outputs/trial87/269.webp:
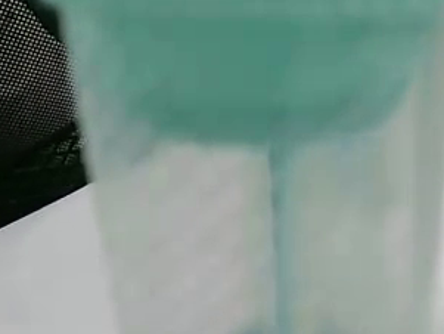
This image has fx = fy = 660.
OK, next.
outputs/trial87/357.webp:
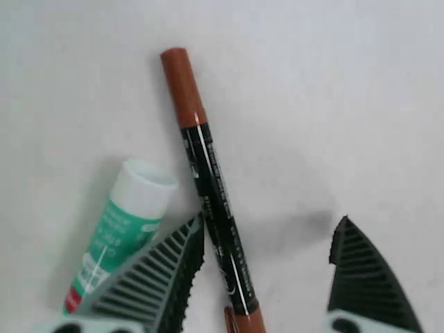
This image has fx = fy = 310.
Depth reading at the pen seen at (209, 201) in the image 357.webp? ~0.13 metres.
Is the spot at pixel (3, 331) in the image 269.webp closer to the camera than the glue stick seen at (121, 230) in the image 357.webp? No.
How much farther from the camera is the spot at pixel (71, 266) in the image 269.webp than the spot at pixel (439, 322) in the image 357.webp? 0.22 metres.
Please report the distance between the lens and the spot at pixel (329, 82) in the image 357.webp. ~0.12 metres.
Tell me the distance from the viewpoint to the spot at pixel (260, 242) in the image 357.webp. ~0.14 metres.
